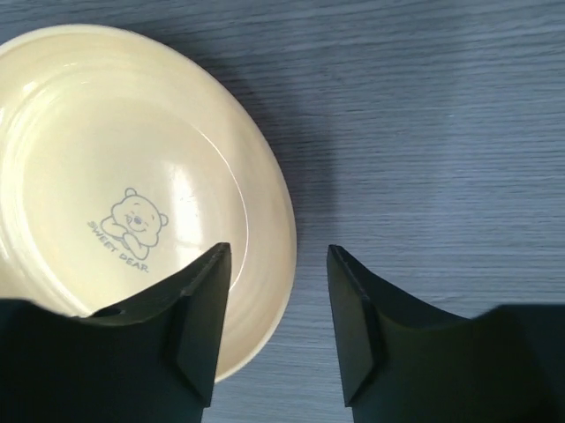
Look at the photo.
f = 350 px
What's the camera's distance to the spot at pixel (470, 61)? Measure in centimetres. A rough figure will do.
15 cm
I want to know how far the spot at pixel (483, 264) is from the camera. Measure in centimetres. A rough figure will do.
18 cm
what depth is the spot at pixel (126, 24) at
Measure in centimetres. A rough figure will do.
17 cm
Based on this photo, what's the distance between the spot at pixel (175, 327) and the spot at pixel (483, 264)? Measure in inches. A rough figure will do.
6 in
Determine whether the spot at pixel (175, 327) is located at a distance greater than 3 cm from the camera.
Yes
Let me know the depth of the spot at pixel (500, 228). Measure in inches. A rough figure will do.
7 in
